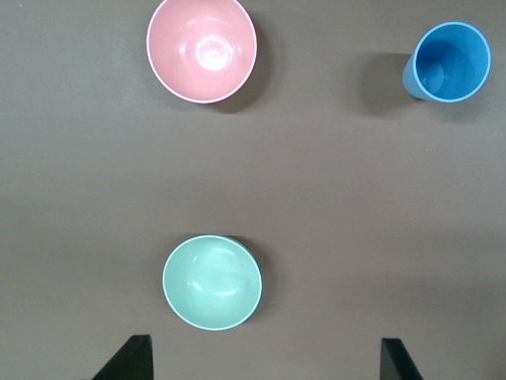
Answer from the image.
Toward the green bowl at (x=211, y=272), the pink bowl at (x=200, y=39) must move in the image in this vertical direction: down.
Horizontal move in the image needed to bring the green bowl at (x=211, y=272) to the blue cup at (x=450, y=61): right.
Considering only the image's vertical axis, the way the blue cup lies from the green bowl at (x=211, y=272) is up.
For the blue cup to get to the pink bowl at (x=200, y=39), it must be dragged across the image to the left.
